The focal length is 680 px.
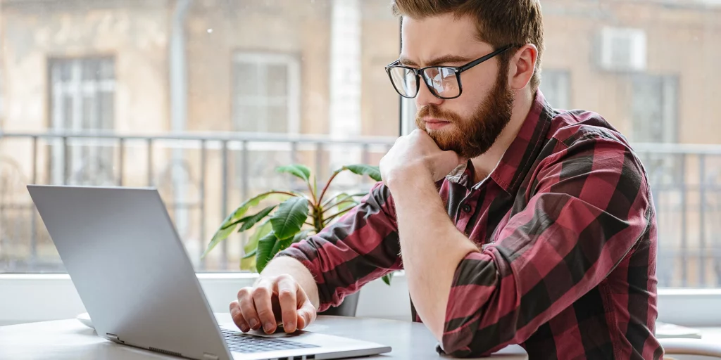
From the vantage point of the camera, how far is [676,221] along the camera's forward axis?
13.5ft

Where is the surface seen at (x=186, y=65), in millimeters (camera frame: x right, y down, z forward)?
(-1204, -790, 4727)

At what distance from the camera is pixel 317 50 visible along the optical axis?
4.88 m

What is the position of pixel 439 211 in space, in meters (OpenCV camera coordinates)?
(0.12, 0.05, 1.04)

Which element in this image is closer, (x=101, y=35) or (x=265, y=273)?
(x=265, y=273)

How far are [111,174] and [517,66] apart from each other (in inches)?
134

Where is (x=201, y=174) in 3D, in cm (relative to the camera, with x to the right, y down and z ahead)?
(-98, -3, 420)

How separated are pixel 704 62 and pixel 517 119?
230 cm

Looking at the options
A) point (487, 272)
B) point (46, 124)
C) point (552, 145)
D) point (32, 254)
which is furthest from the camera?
point (46, 124)

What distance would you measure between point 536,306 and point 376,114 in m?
3.71

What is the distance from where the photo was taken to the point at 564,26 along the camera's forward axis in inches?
157

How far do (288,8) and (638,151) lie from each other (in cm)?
258

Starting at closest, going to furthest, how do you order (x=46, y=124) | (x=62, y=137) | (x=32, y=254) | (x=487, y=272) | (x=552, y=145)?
(x=487, y=272) < (x=552, y=145) < (x=32, y=254) < (x=62, y=137) < (x=46, y=124)

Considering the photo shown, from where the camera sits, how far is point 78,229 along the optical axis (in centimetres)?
86

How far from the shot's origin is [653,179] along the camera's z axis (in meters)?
3.98

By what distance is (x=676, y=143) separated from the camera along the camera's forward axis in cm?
438

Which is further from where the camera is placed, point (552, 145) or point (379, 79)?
point (379, 79)

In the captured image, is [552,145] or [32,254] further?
[32,254]

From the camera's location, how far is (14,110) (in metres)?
4.33

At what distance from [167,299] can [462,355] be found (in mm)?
387

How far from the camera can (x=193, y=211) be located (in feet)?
14.1

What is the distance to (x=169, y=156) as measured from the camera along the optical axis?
4438mm

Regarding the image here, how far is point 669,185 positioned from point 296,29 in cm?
267
